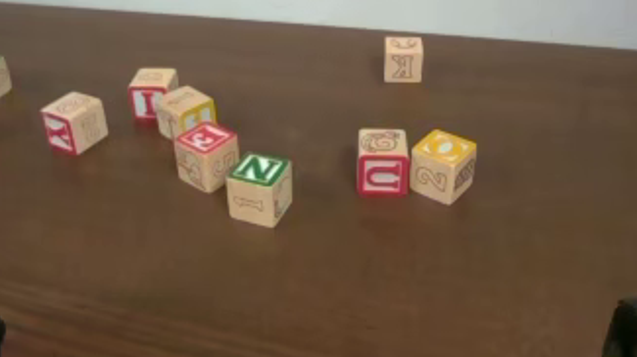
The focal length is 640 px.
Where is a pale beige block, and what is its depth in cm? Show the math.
Pixel: (189, 110)
Opposite edges: (157, 120), (212, 98)
Span in pixels = sqrt((212 - 157)^2 + (120 - 98)^2) = 59 px
True span ≈ 4.2 cm
Depth = focal length * true span / span in pixels = 640 * 4.2 / 59 = 45.6 cm
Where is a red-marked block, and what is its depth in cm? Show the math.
Pixel: (208, 157)
Opposite edges: (190, 182), (219, 124)
Span in pixels = sqrt((219 - 190)^2 + (182 - 124)^2) = 65 px
True span ≈ 4.2 cm
Depth = focal length * true span / span in pixels = 640 * 4.2 / 65 = 41.4 cm
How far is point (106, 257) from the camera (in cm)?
35.5
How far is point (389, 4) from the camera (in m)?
0.619
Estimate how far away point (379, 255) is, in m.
0.353
